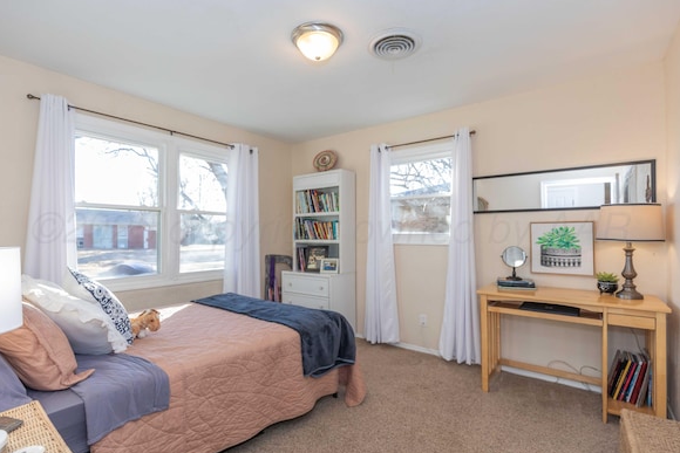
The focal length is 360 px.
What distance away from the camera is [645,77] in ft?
8.58

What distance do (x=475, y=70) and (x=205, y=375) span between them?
2.64 metres

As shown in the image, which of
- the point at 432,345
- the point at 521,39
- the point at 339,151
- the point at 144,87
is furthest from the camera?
the point at 339,151

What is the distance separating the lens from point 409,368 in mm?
3173

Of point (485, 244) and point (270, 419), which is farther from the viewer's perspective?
point (485, 244)

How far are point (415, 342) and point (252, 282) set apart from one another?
1.82 meters

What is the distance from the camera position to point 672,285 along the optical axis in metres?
2.38

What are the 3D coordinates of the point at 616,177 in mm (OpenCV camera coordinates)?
(2014, -359, 2703)

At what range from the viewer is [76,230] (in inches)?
109

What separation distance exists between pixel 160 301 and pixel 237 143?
5.97ft

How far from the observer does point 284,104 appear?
10.9 ft

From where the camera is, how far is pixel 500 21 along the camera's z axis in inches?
81.5

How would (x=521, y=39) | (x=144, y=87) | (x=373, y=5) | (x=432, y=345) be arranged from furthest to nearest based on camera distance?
(x=432, y=345), (x=144, y=87), (x=521, y=39), (x=373, y=5)

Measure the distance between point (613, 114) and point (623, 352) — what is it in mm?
1707

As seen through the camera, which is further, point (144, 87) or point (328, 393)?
point (144, 87)

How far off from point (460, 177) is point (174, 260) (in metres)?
2.77

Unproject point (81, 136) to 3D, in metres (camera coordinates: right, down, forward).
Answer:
(-2.05, -0.72, 2.82)

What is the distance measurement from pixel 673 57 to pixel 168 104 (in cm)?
377

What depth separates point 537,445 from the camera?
205cm

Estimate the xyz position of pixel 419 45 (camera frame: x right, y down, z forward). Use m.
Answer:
(0.49, -1.14, 2.30)

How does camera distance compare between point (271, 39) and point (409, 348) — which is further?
point (409, 348)

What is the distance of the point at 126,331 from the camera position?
6.14 feet

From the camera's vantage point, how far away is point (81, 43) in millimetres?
2247
